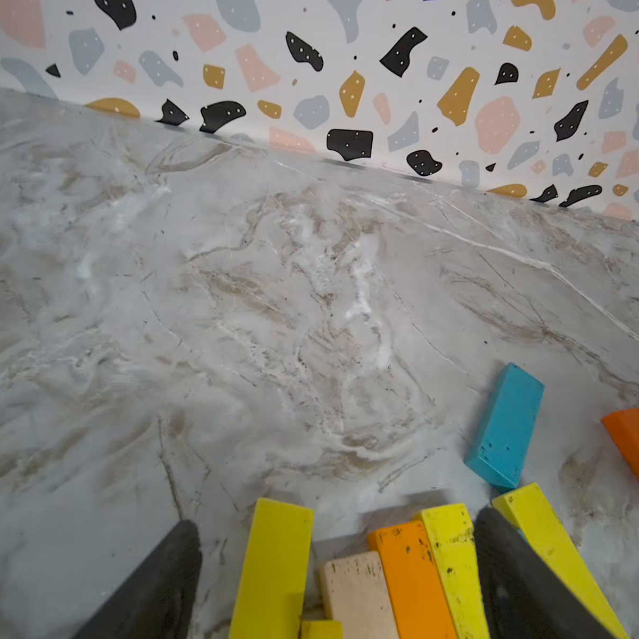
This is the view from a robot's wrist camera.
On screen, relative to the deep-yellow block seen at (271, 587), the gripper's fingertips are higher.
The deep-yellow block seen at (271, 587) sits 0.090 m from the gripper's fingertips.
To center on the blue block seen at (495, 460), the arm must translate right.
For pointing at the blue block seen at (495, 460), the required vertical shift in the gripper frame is down.
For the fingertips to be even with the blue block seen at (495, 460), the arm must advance 0.105 m.
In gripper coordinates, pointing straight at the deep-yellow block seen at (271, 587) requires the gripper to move down.
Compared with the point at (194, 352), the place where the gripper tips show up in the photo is lower.
